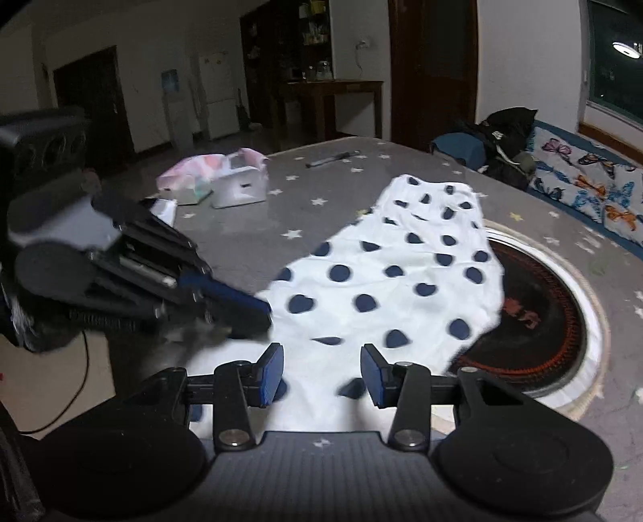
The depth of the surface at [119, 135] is 336.7 centimeters.
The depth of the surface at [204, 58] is 314.4 centimeters.
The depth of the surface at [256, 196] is 45.0 centimeters.
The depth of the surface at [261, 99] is 392.9 centimeters.
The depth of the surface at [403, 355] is 21.2 centimeters.
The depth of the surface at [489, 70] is 145.6 centimeters.
